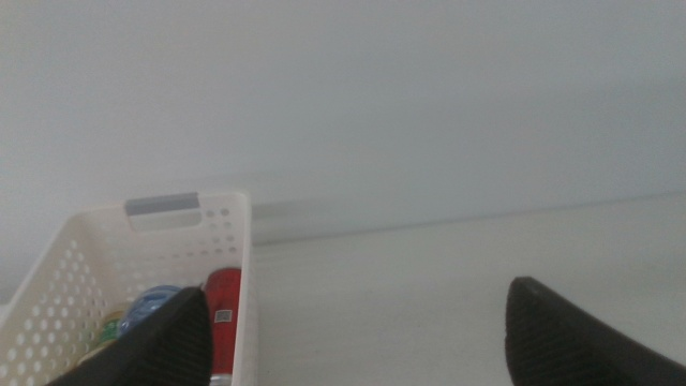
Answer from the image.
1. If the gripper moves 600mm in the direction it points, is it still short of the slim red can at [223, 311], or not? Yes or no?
No
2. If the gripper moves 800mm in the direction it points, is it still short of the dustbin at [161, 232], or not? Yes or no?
No
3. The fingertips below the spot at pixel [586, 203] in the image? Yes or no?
Yes
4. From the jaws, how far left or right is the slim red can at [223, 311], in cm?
11.9cm left
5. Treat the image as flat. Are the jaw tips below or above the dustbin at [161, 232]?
Below
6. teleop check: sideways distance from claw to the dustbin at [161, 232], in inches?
7.5in left
